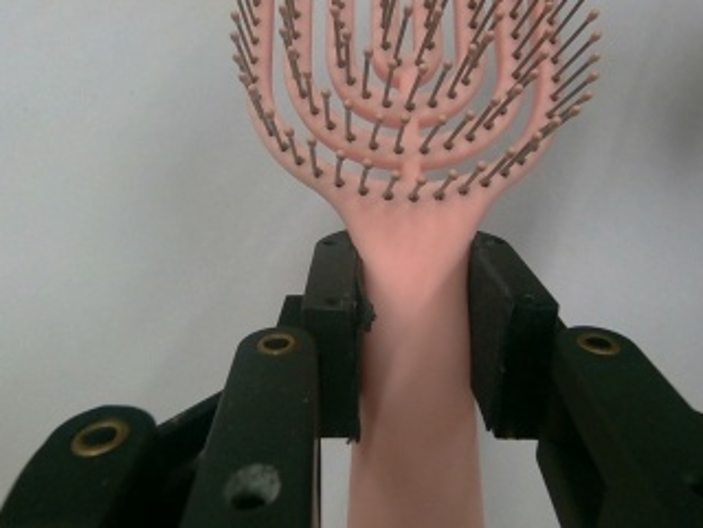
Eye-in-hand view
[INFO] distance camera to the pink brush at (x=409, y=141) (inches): 3
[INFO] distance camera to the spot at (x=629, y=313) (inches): 7
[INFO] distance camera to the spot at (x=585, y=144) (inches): 8
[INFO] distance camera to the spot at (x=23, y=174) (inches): 8
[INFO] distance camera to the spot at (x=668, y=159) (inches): 8
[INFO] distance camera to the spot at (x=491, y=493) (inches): 6
